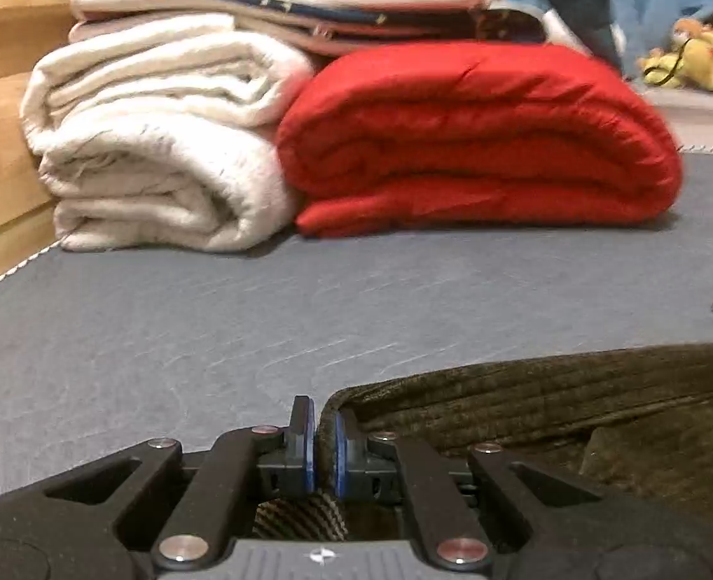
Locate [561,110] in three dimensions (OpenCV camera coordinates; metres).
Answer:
(0.253, -0.219, 0.511)

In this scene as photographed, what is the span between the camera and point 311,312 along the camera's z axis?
50.0 centimetres

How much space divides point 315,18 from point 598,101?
0.434m

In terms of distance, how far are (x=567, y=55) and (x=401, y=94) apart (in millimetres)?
271

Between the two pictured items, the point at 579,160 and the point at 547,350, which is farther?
the point at 579,160

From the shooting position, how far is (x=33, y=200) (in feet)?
2.664

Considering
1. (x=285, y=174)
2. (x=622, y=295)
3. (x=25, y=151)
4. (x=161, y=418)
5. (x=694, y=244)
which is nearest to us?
(x=161, y=418)

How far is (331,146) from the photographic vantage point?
627 mm

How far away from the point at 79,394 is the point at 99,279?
0.344m

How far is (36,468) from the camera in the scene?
1.008 ft

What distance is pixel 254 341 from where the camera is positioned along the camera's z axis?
0.463 meters

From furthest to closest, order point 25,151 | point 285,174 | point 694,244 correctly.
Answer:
1. point 25,151
2. point 285,174
3. point 694,244

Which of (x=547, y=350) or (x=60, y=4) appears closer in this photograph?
(x=547, y=350)

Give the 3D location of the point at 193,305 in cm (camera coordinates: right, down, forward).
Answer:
(-20.0, 1.9, 55.7)

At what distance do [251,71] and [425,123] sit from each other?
285mm

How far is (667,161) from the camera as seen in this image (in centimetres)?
51.7

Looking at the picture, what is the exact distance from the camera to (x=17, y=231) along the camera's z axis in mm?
786

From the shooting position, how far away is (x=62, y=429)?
354 millimetres

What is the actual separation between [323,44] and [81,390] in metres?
0.601

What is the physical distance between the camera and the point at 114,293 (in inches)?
24.69

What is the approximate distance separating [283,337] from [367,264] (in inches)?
6.91

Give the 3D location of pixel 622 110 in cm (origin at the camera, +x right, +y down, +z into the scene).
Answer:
(34.2, -22.8, 50.2)

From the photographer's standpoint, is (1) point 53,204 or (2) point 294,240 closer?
(2) point 294,240
